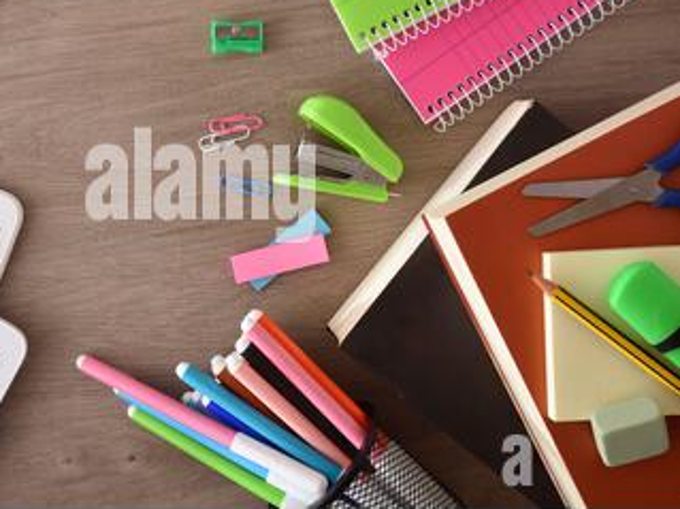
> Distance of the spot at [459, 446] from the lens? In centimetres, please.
83.8
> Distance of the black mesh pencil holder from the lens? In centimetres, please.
80.2
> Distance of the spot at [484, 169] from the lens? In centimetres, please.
82.8
